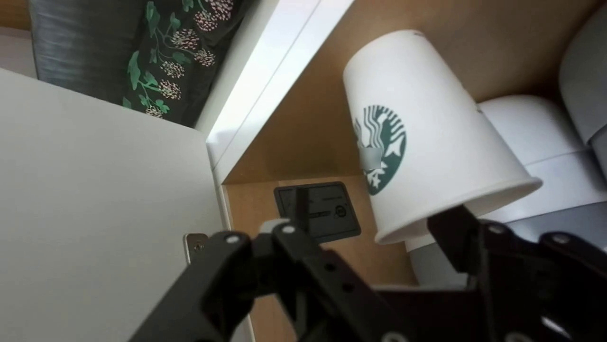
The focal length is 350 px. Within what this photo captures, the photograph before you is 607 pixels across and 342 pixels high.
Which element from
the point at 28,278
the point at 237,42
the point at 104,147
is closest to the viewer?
the point at 28,278

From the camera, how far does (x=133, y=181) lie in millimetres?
224

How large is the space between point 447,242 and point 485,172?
3.3 centimetres

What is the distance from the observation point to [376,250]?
333 mm

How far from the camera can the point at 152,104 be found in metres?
1.293

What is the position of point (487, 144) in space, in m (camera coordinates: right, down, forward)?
(0.078, -0.012, 0.150)

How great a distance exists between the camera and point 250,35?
1.032m

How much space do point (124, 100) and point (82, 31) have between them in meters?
0.339

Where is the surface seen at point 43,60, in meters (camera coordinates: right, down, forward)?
(-0.939, -0.400, 1.242)

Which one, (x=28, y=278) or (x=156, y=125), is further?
(x=156, y=125)

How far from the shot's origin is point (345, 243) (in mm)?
320

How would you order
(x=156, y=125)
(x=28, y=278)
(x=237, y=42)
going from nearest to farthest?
(x=28, y=278), (x=156, y=125), (x=237, y=42)

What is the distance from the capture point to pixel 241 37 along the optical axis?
107.8 cm

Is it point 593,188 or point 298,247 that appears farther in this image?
point 593,188

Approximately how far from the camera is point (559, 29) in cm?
22.0

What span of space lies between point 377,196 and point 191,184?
0.156m

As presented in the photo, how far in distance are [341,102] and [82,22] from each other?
1276 millimetres

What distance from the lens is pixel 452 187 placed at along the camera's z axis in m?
0.143

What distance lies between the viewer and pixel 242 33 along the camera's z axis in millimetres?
1069

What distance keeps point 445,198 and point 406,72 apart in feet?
0.209

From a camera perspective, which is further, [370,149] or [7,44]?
[7,44]

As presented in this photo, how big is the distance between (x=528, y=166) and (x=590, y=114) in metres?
0.048

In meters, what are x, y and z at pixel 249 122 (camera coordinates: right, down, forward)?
(-0.040, -0.035, 0.244)
